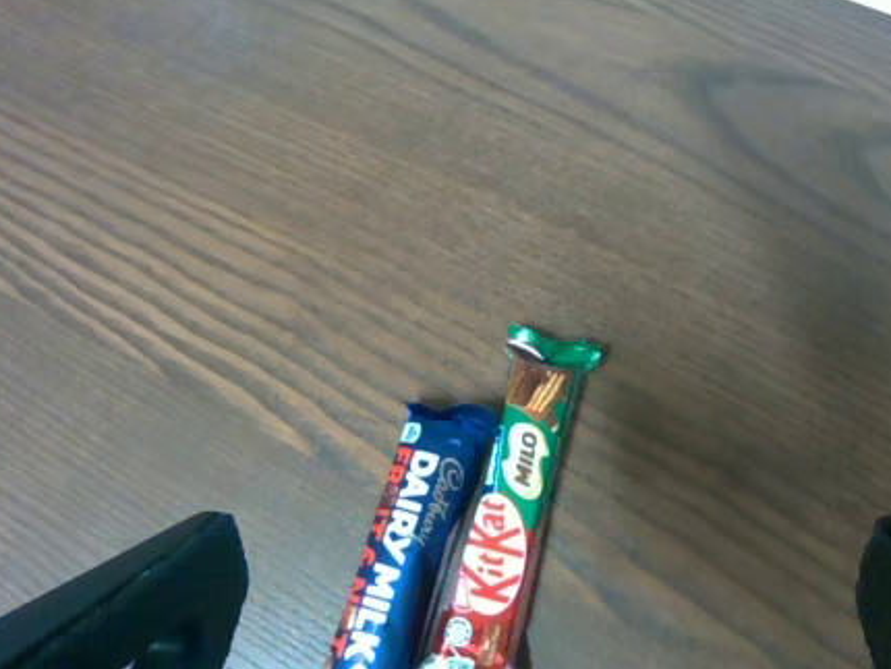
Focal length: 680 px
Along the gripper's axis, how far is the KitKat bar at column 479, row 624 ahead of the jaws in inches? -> 3.6 inches.
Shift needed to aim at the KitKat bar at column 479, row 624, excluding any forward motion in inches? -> 0.9 inches to the left, 5.0 inches down.
